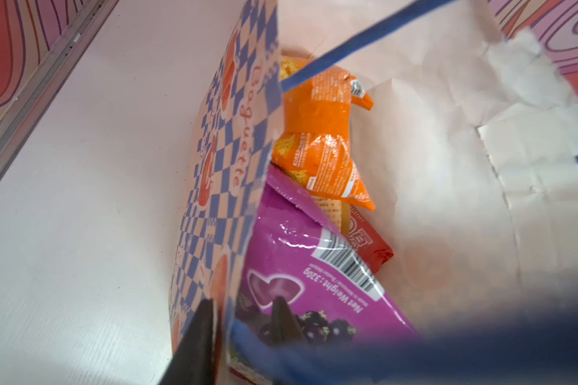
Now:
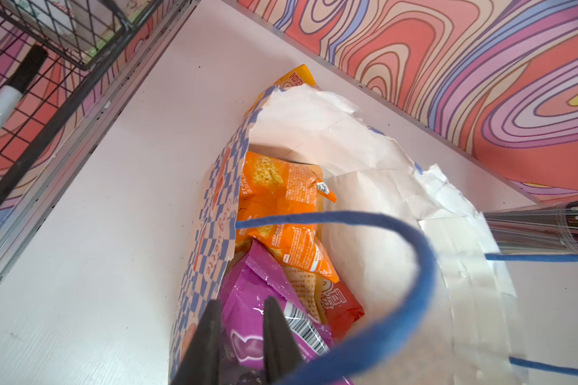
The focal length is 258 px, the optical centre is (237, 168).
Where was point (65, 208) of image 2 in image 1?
[32, 155]
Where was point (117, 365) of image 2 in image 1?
[110, 329]
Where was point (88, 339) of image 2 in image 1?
[73, 303]
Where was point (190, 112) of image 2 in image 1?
[176, 41]
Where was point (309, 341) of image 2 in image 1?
[354, 276]
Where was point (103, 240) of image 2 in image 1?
[82, 191]
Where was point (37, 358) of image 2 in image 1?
[13, 327]
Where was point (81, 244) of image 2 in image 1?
[55, 196]
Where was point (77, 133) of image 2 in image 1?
[42, 71]
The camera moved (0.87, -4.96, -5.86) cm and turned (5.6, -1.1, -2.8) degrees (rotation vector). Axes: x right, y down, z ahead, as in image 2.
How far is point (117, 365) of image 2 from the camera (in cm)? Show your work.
Match in image 1: (110, 329)
Lens distortion: small, but non-square pixels can throw off triangulation
Depth by eye ≈ 33.3 cm
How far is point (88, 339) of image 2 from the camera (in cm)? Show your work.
Match in image 1: (73, 303)
Lens distortion: small, but non-square pixels can throw off triangulation
Depth by eye ≈ 33.3 cm
